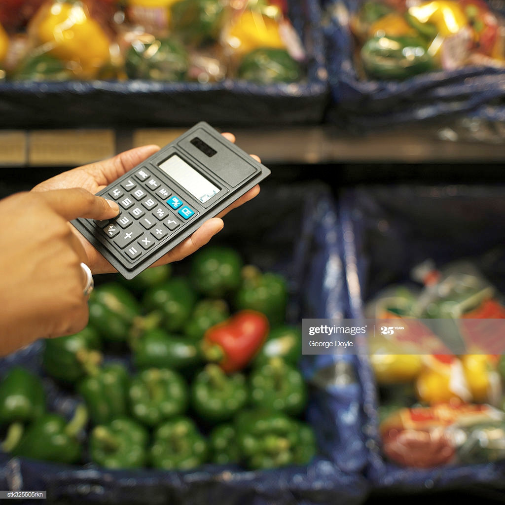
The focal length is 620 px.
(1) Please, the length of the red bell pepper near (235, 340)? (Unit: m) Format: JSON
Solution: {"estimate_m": 0.083}
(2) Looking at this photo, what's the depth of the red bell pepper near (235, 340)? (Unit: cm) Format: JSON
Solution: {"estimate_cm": 71.0}
